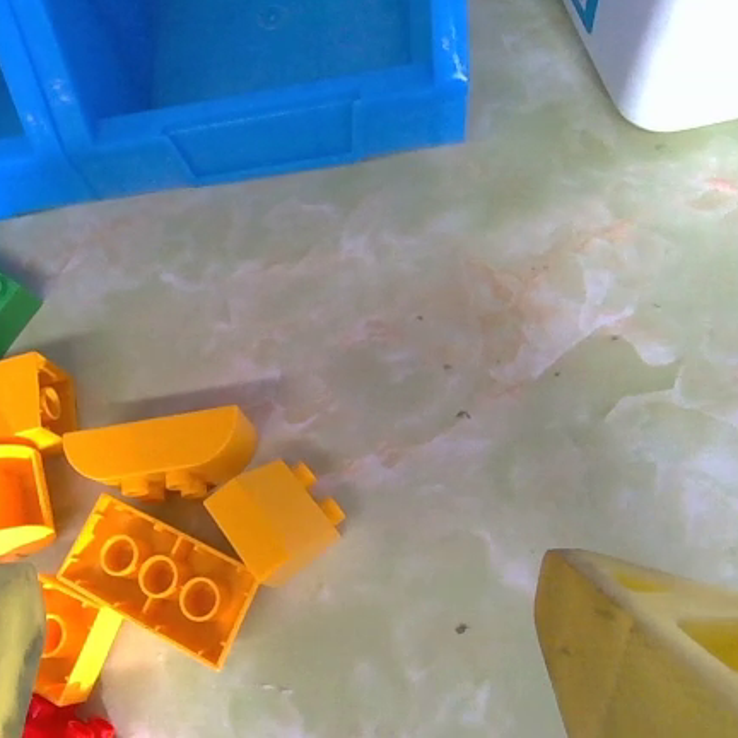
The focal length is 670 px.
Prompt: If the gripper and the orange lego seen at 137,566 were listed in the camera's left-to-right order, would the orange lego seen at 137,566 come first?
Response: yes

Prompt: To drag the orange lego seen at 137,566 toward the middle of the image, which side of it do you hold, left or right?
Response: right

